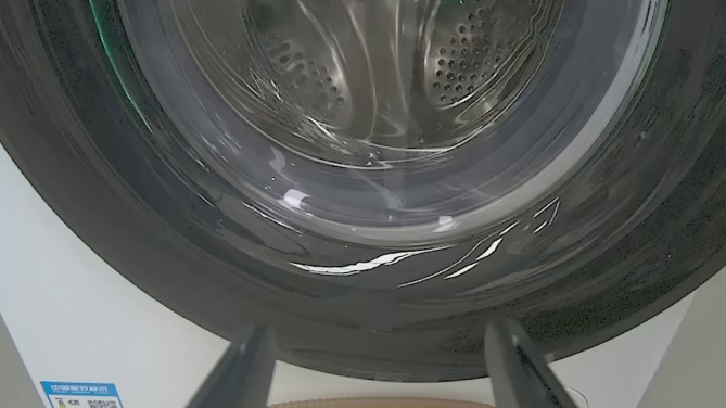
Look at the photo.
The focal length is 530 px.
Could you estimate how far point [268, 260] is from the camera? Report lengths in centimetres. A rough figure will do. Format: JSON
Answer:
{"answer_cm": 38}
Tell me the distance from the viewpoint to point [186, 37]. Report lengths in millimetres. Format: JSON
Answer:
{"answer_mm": 358}
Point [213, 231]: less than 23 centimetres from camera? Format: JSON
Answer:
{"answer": false}
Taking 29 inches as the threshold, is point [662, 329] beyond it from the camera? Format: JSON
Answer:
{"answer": false}
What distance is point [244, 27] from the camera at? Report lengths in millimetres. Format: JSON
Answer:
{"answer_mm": 371}
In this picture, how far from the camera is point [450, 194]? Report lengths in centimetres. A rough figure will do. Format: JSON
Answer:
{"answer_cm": 40}
